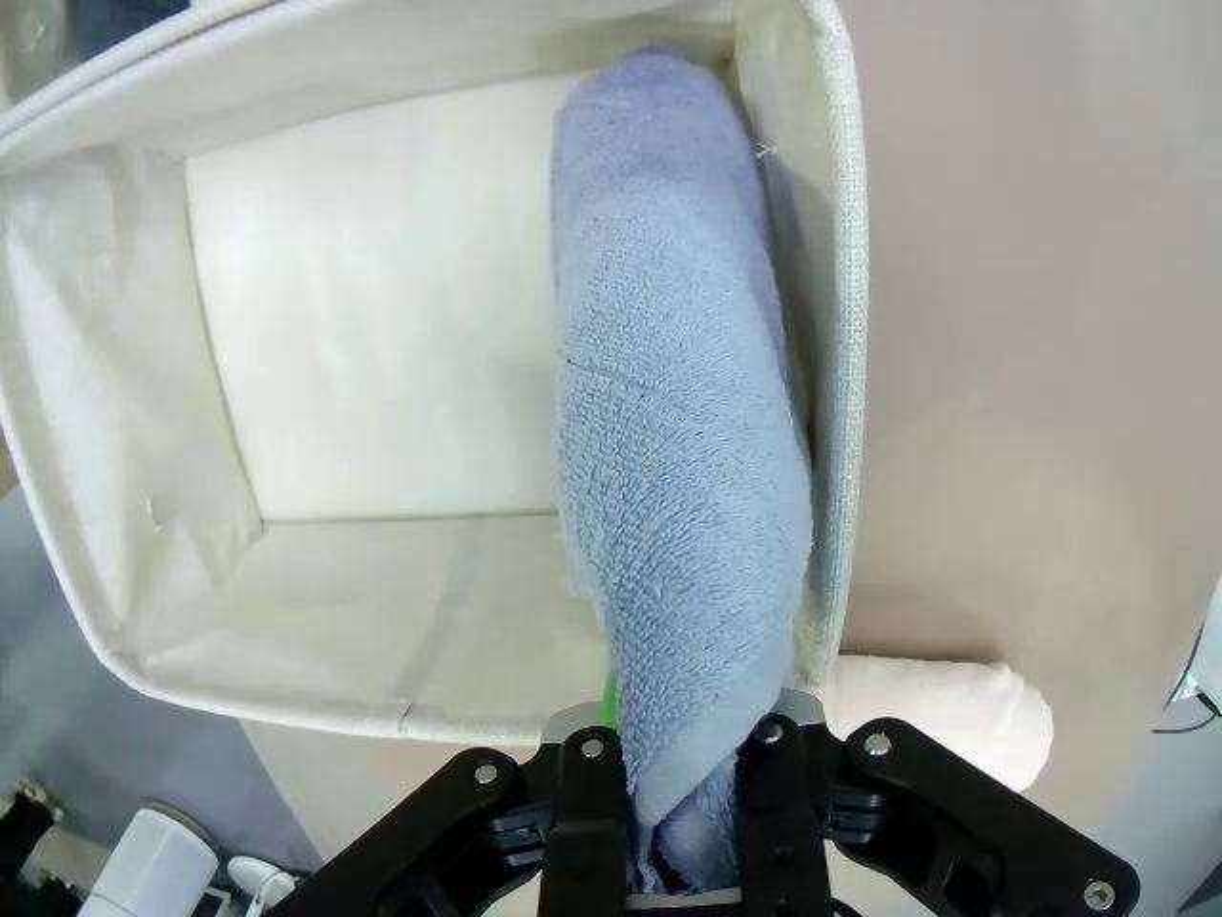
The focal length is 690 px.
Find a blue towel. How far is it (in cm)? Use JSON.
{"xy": [684, 469], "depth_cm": 11.5}
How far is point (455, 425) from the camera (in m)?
0.319
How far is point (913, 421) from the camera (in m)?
0.304
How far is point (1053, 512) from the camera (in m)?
0.318
